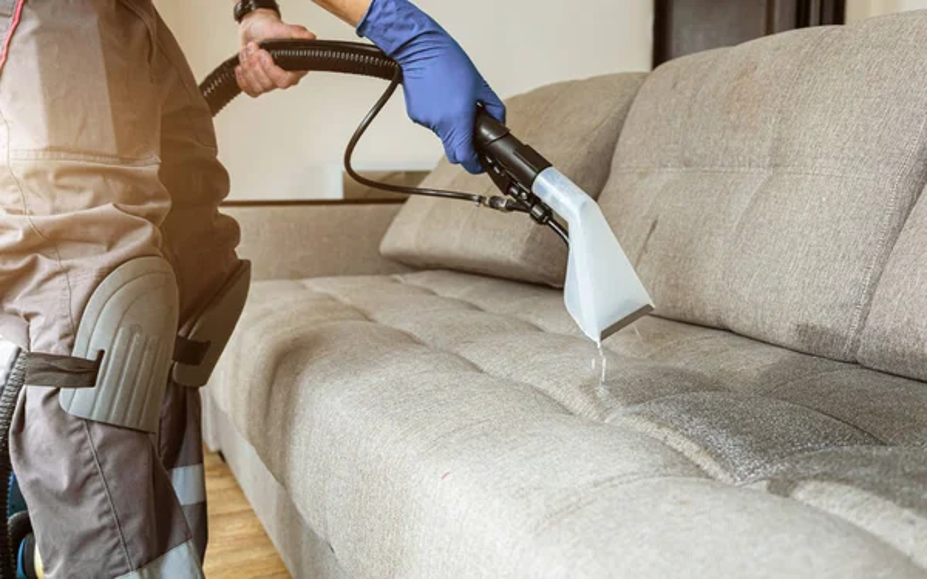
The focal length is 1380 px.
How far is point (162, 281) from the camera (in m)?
1.52
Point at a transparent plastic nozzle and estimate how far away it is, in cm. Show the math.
Pixel: (594, 263)
Opposite edges: (552, 167), (620, 328)
Size in the image = √((620 - 552)² + (328 - 167)²) = 175 px
Real size ≈ 20.0 cm
Distance from the camera = focal length · real size / size in the image = 1380 · 20.0 / 175 = 157.7 cm
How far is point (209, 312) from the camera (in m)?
1.84
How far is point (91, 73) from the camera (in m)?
1.48
